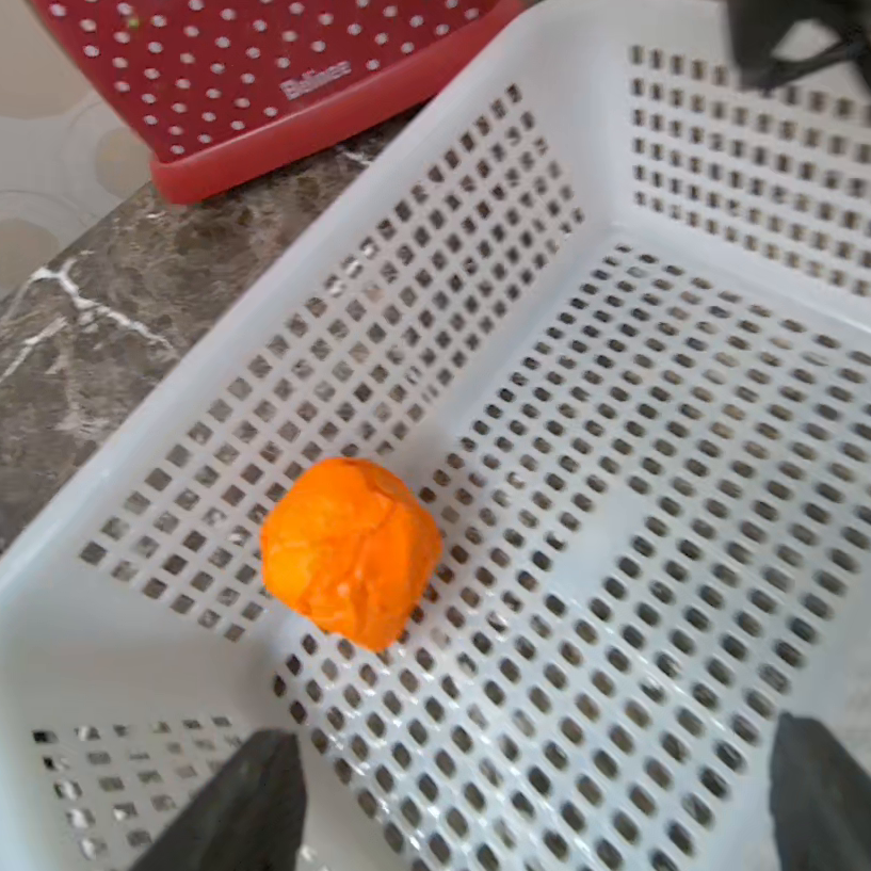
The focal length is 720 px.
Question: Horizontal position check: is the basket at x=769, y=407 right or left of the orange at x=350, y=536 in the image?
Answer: Right

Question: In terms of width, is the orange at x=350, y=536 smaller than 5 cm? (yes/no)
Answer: No

